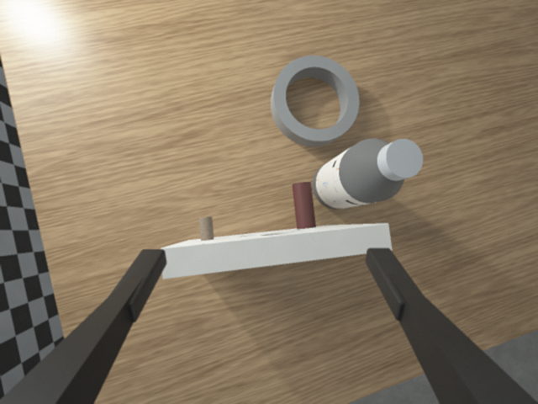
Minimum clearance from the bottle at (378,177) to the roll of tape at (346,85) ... 2 cm
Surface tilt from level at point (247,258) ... 0°
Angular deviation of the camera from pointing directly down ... 9°
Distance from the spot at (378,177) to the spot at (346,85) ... 17 cm
